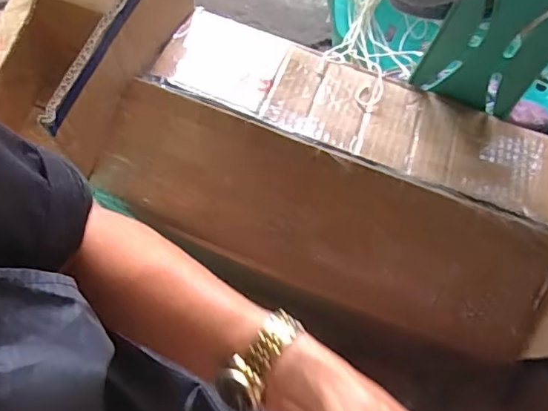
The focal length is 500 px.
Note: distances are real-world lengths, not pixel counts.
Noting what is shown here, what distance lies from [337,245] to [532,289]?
17.5 centimetres

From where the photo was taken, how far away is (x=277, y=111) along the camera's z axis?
50.3 centimetres

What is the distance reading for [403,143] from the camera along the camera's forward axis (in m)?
0.509

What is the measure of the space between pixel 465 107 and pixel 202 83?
282mm

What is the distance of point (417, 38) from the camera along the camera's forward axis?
69.4 cm

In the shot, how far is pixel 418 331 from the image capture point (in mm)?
468

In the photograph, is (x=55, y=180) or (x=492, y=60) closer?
(x=55, y=180)

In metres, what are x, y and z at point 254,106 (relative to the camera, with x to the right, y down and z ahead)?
(-0.020, -0.096, 0.495)

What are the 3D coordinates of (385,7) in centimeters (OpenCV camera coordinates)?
(14.6, -25.9, 68.2)

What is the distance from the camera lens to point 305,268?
47.5 centimetres

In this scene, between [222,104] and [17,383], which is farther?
[222,104]

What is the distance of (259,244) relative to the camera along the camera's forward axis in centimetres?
47.5

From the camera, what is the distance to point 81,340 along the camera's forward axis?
0.208m

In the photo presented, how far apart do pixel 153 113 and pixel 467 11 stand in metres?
0.287

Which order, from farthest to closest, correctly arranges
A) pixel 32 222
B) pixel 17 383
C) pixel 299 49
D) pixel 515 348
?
pixel 299 49
pixel 515 348
pixel 32 222
pixel 17 383

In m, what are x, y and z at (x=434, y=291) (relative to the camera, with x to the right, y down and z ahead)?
(0.143, 0.077, 0.459)

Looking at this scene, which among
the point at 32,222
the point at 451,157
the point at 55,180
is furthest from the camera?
the point at 451,157

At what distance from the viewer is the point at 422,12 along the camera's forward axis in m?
0.464

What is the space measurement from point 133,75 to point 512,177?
37.9 cm

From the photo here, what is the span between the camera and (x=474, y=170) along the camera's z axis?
1.638ft

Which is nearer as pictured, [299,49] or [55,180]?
[55,180]

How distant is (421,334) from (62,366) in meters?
0.355

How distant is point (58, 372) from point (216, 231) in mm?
292
